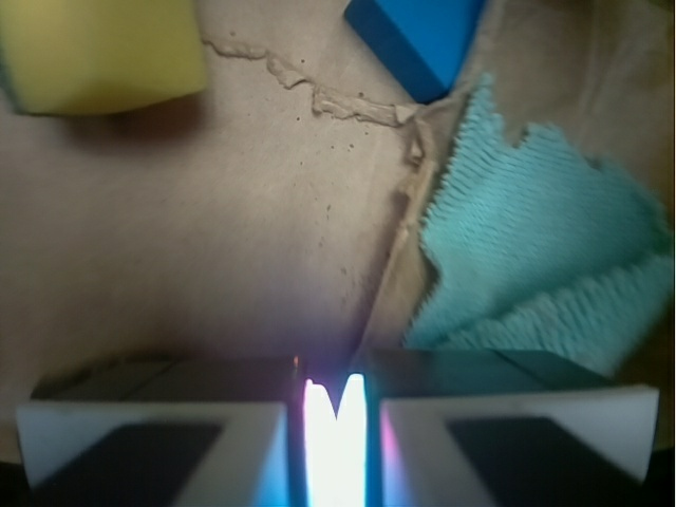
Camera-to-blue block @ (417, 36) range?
It's about 7.5 cm away.
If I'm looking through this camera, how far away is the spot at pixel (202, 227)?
8.4 cm or so.
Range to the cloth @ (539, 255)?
Close to 9.8 cm.
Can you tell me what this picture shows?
A robot gripper with a bright light between its jaws is over torn brown paper or cardboard, with a yellow block, a blue block and a ragged teal cloth nearby.
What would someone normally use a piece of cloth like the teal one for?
Wiping or cleaning surfaces
